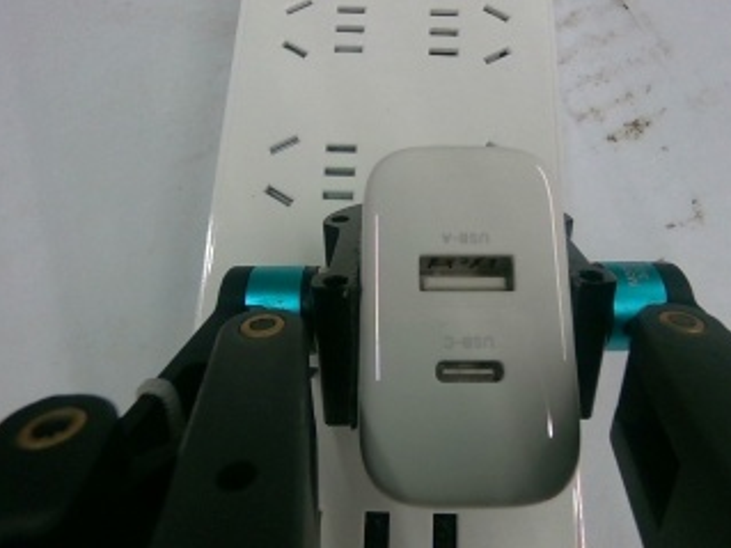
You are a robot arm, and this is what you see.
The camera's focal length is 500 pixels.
**Question:** Actual length of the glossy white plug adapter at (468, 393), please.
Options: 28mm | 58mm | 13mm | 120mm
**Answer:** 58mm

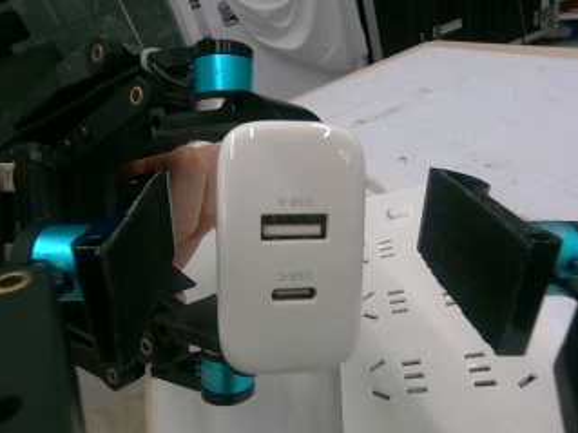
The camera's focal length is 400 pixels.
**Question:** Actual length of the white charger at (290, 162), please.
Options: 64mm | 105mm | 39mm
**Answer:** 39mm

